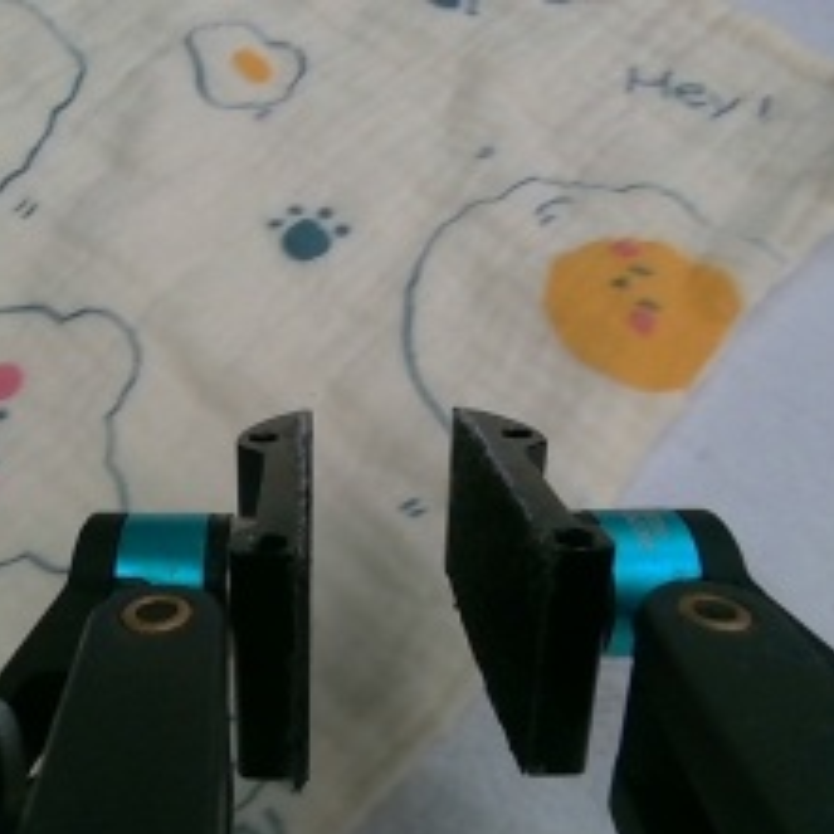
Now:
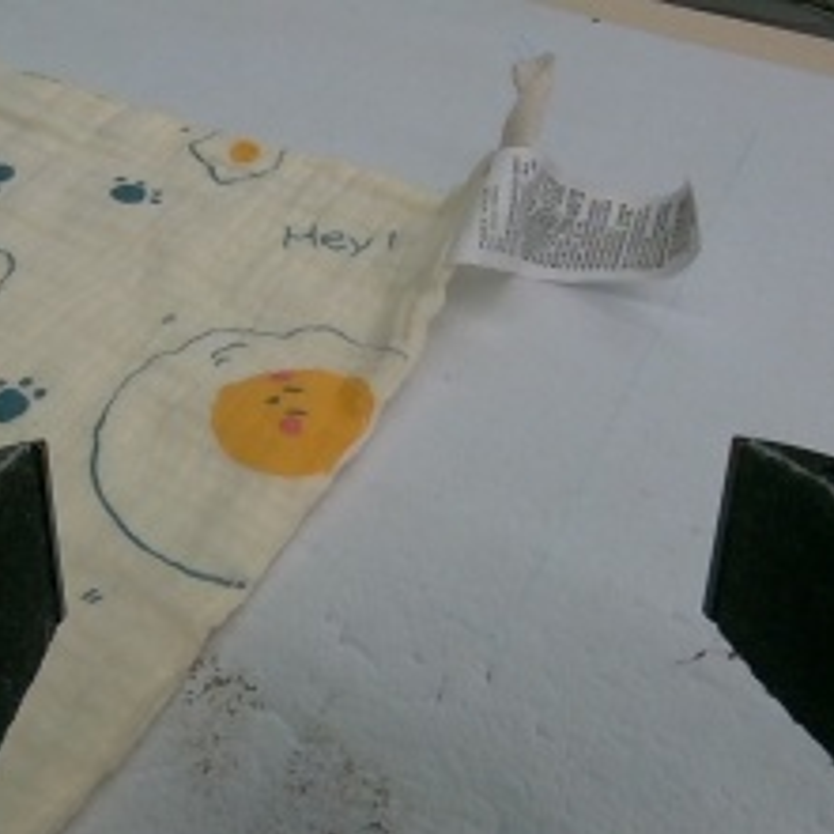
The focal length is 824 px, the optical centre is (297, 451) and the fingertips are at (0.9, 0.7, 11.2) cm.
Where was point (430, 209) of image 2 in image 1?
[821, 77]
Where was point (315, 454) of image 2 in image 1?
[670, 365]
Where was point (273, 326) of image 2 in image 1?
[606, 178]
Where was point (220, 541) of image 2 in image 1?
[561, 460]
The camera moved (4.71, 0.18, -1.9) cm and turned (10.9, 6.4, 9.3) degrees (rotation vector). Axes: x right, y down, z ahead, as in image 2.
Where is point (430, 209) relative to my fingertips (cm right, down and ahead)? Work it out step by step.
Match in image 1: (821, 77)
Lens distortion: small
With the camera's turn undone = (821, 77) rotated by (-10.9, -6.4, -9.3) degrees = (624, 206)
Shift in x = 624 − 430 = 194 px
Pixels from centre = 624 − 297 = 327 px
Depth = (focal length × move right − pixels from centre × move ahead) ÷ shift = (824 × 4.71 − 327 × (-1.9)) ÷ 194 = (3881.04 − (-621.3)) ÷ 194 = 4502.34 ÷ 194 = 23.2 cm
Right of the camera = (x − centre x) × depth ÷ focal length = (430 − 297) × 23.2 ÷ 824 = 3.7 cm
Down from the camera = (y − centre y) × depth ÷ focal length = (209 − 451) × 23.2 ÷ 824 = -6.8 cm
From the fingertips = (right, down, depth) − fingertips = (3.7, -6.8, 23.2) − (0.9, 0.7, 11.2) = (2.8, -7.5, 12.0) cm
Between the fingers? no
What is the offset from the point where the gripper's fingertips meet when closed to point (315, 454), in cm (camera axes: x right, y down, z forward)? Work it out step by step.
Match in image 1: (670, 365)
Lens distortion: small
With the camera's turn undone = (670, 365) rotated by (-10.9, -6.4, -9.3) degrees = (557, 473)
Shift in x = 557 − 315 = 242 px
Pixels from centre = 557 − 297 = 260 px
Depth = (focal length × move right − pixels from centre × move ahead) ÷ shift = (824 × 4.71 − 260 × (-1.9)) ÷ 242 = (3881.04 − (-494)) ÷ 242 = 4375.04 ÷ 242 = 18.1 cm
Right of the camera = (x − centre x) × depth ÷ focal length = (315 − 297) × 18.1 ÷ 824 = 0.4 cm
Down from the camera = (y − centre y) × depth ÷ focal length = (454 − 451) × 18.1 ÷ 824 = 0.1 cm
From the fingertips = (right, down, depth) − fingertips = (0.4, 0.1, 18.1) − (0.9, 0.7, 11.2) = (-0.5, -0.6, 6.9) cm
Between the fingers? no
